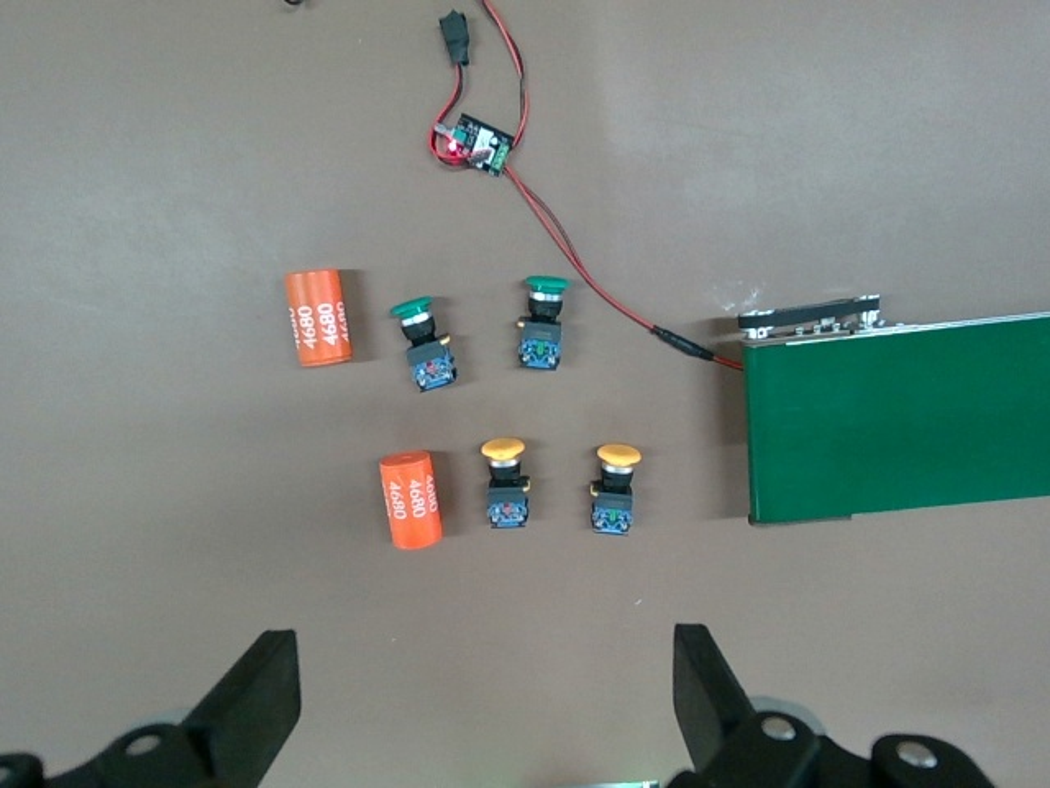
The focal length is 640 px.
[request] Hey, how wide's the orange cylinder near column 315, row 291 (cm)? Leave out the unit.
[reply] 4.5
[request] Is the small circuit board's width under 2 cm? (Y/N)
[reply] N
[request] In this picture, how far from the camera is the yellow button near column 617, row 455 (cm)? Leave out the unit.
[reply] 56.5
